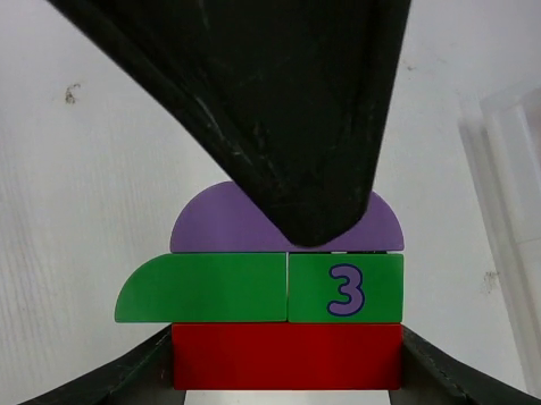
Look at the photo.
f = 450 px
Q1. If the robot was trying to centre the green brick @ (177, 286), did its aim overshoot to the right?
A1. Yes.

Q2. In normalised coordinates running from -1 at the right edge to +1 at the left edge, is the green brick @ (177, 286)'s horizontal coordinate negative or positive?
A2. Positive.

